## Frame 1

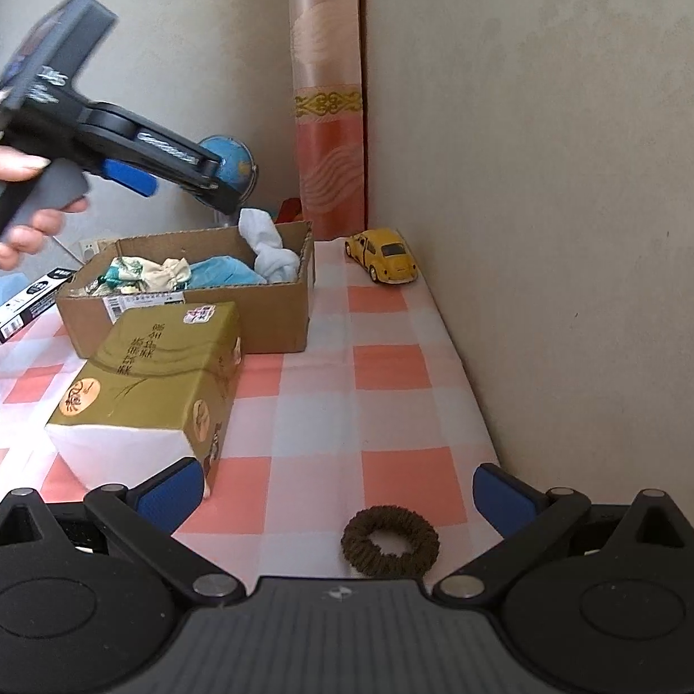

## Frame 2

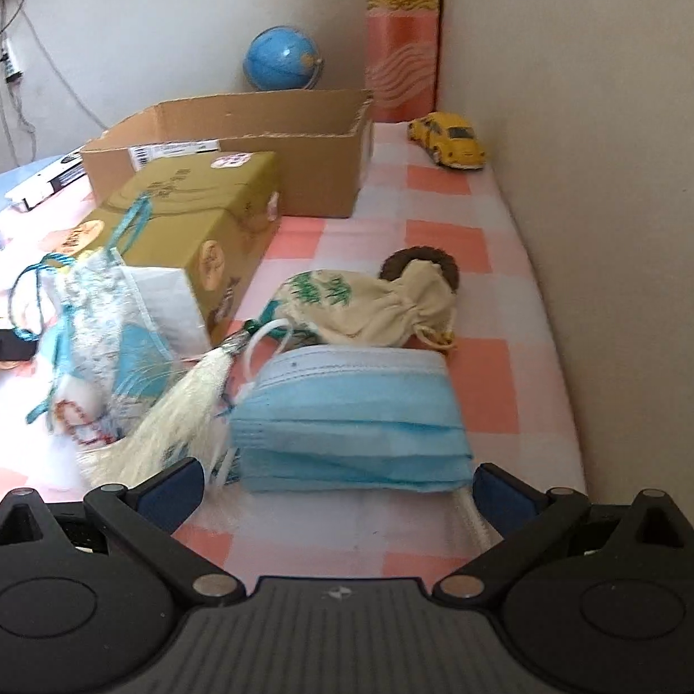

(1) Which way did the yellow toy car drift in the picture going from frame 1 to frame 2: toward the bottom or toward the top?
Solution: toward the top
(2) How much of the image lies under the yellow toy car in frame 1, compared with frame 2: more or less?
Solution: less
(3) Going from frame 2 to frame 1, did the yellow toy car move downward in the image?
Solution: yes
